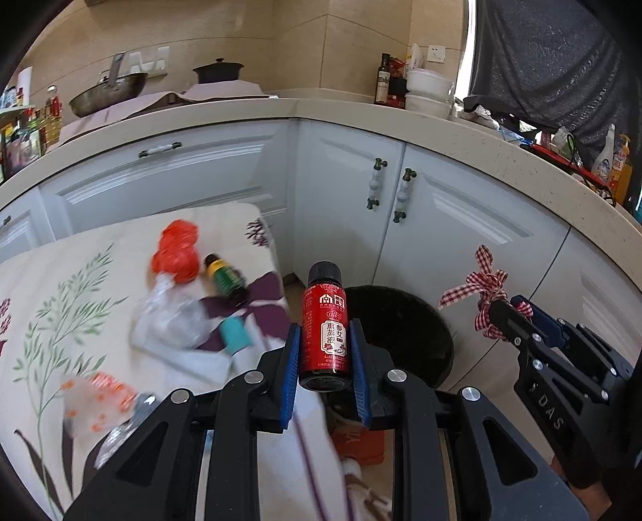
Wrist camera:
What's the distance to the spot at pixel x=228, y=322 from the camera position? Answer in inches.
7.1
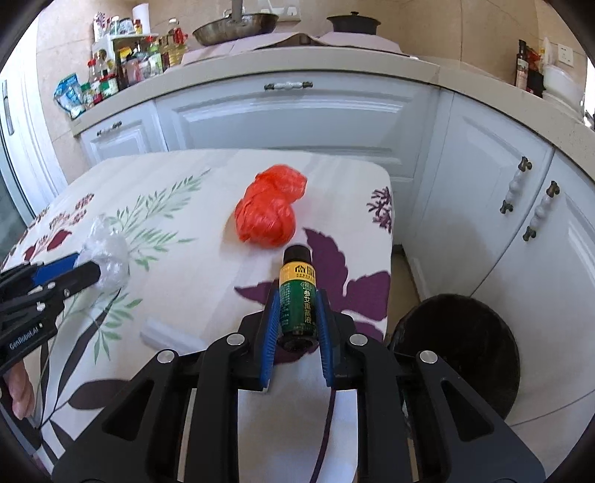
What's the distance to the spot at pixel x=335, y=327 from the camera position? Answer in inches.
3.4
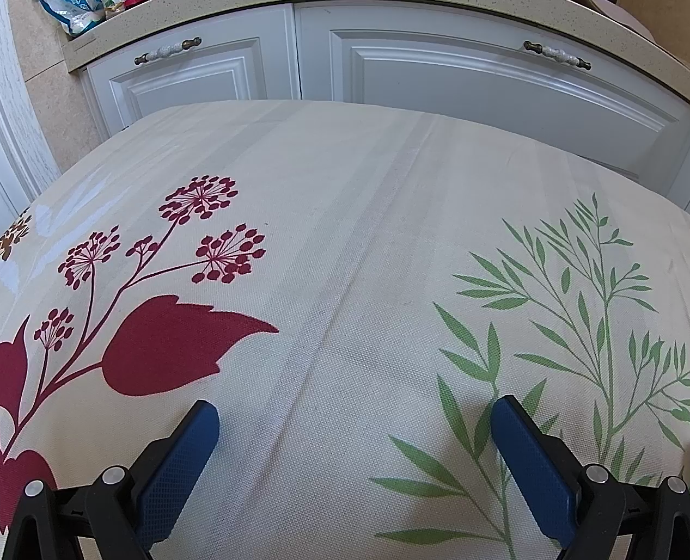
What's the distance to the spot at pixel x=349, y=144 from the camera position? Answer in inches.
9.3
